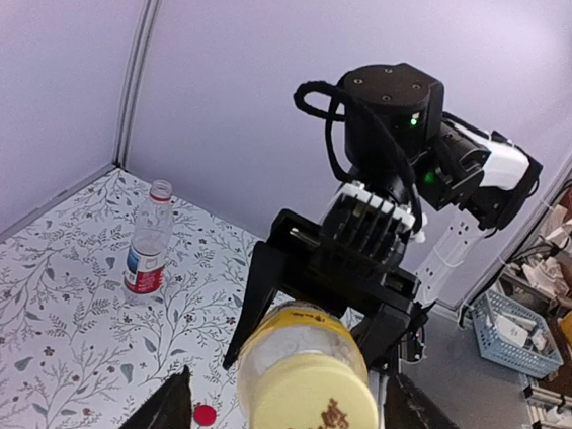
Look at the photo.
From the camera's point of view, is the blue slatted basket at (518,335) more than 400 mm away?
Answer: yes
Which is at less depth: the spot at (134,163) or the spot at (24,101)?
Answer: the spot at (24,101)
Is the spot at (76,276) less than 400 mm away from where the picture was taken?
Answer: no
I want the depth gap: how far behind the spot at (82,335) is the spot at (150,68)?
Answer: approx. 301 mm
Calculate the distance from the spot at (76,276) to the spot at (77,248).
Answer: approx. 71 mm
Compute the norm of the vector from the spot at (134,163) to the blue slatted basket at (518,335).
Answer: approx. 1153 mm
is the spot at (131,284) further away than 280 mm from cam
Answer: yes
